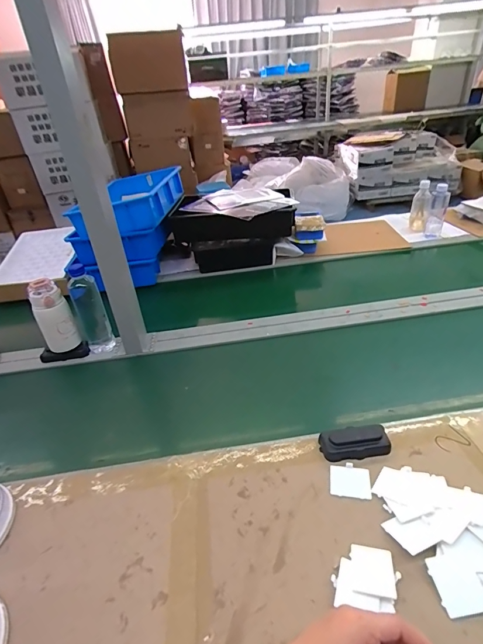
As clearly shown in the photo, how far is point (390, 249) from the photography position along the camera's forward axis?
1.288m

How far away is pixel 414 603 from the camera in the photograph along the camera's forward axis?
1.312ft

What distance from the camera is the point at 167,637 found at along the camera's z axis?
15.43 inches

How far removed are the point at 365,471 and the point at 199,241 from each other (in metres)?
0.979

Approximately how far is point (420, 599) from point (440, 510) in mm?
113

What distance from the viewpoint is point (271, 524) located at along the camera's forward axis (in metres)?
0.487

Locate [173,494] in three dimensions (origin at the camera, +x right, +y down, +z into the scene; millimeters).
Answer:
(-100, 256, 532)

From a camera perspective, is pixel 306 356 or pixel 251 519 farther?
pixel 306 356

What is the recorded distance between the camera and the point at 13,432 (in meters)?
0.683

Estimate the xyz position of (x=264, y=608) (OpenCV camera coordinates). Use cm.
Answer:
(2.6, 32.6, 40.6)

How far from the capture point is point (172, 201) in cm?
120.2

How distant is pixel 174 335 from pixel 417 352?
566 mm

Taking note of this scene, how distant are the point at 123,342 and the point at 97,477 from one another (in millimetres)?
399

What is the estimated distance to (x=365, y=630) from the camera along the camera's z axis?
1.074 feet

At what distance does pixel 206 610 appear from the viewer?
409mm

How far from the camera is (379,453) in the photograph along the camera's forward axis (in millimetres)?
560

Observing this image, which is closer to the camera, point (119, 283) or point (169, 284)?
point (119, 283)

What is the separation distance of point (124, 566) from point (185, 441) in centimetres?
27.7

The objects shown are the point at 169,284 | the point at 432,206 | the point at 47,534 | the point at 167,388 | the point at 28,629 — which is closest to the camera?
the point at 28,629

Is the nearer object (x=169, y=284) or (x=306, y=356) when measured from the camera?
(x=306, y=356)

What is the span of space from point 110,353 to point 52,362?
136 millimetres

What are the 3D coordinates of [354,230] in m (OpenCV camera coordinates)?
(0.438, -0.354, 1.383)

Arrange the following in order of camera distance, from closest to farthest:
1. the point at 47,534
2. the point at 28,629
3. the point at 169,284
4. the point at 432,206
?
the point at 28,629, the point at 47,534, the point at 169,284, the point at 432,206
